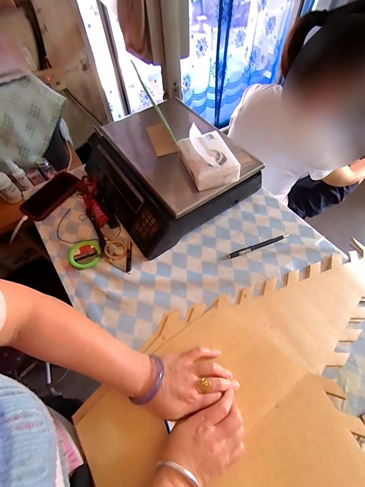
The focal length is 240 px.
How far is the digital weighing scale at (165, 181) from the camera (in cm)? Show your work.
Opposite edges: (136, 244), (261, 162)
True span ≈ 37.0 cm
Apparent span = √((261 - 136)² + (244 - 162)²) = 149 px
Distance from the camera = focal length · true span / apparent span = 240 · 37.0 / 149 = 59.6 cm
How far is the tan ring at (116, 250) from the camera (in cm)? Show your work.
Opposite edges: (104, 250), (126, 250)
True span ≈ 5.0 cm
Apparent span = 126 - 104 = 22 px
Distance from the camera = focal length · true span / apparent span = 240 · 5.0 / 22 = 54.5 cm
